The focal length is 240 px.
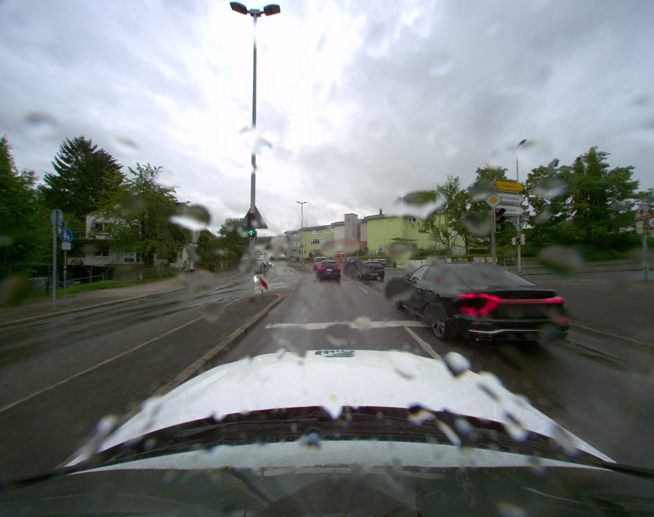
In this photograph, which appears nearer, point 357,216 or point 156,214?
point 156,214

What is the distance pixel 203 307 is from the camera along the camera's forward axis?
8231 mm

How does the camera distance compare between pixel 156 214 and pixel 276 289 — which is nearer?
pixel 276 289

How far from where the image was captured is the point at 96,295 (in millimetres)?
11331

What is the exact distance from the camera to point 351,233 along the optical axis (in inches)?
2353

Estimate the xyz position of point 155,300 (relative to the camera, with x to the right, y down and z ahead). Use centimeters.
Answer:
(-742, 180, 1029)

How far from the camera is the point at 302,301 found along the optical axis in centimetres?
909

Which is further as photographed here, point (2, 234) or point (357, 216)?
point (357, 216)

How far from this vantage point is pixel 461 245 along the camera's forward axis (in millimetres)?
56734

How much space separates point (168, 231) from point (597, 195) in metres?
51.5

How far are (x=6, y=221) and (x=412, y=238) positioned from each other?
179 feet

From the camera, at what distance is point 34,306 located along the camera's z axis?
8319 mm

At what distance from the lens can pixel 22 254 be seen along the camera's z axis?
968 centimetres

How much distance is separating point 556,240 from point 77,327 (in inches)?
1713

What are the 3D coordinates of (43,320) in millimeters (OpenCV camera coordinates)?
(-8042, 1740, 6836)

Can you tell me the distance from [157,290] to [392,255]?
120ft

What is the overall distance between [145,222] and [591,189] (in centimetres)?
5196

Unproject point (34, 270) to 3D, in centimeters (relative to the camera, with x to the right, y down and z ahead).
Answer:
(-1207, 56, 994)

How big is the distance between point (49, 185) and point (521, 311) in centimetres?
1629

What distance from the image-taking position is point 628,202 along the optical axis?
3163 centimetres

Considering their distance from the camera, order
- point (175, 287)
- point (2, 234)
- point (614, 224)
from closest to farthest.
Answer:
point (2, 234), point (175, 287), point (614, 224)

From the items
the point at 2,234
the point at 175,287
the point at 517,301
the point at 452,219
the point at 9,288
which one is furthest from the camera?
the point at 452,219

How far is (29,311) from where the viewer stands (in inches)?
297
